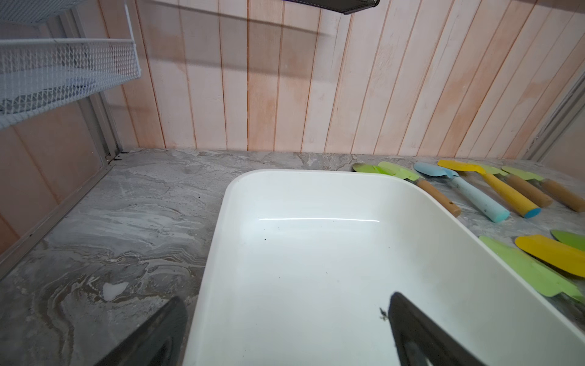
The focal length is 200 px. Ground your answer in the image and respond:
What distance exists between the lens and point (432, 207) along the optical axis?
9.55 inches

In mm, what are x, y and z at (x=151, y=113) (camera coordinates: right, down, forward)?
(-273, -138, 411)

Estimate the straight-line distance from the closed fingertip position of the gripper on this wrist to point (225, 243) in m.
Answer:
0.09

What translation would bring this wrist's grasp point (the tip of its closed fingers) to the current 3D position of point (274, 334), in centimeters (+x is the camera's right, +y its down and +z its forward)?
(-1.1, 6.7, 7.9)

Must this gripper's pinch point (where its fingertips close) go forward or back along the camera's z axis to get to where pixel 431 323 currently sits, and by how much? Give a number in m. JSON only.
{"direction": "back", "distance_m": 0.023}

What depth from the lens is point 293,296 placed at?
201mm

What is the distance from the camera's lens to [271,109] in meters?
0.45

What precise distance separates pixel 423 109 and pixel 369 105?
153 millimetres

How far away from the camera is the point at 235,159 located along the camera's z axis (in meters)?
0.41

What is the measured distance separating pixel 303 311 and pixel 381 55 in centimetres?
48.4

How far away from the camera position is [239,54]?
0.39 meters

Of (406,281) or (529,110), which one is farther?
(529,110)

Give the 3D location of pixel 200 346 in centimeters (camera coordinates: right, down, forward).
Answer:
(-4.4, 7.6, 10.4)

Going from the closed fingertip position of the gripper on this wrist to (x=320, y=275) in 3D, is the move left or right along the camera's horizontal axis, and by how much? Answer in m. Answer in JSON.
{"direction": "right", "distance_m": 0.035}

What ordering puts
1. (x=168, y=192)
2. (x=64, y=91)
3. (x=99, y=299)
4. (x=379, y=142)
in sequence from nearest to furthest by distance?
(x=99, y=299) < (x=64, y=91) < (x=168, y=192) < (x=379, y=142)

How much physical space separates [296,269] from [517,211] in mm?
432

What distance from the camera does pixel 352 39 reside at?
16.31 inches

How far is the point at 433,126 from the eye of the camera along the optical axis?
54.9 centimetres

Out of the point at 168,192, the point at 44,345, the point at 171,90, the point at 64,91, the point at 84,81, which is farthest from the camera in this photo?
the point at 171,90

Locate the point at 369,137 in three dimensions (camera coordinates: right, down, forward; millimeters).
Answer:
(213, -120, 530)

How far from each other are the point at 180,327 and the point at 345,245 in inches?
8.21

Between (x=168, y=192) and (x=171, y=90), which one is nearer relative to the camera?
(x=168, y=192)

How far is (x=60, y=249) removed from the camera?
220mm

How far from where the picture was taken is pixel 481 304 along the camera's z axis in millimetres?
191

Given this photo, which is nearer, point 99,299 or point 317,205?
point 99,299

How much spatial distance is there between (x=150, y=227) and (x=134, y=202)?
0.06 meters

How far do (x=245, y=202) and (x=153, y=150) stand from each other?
0.934 feet
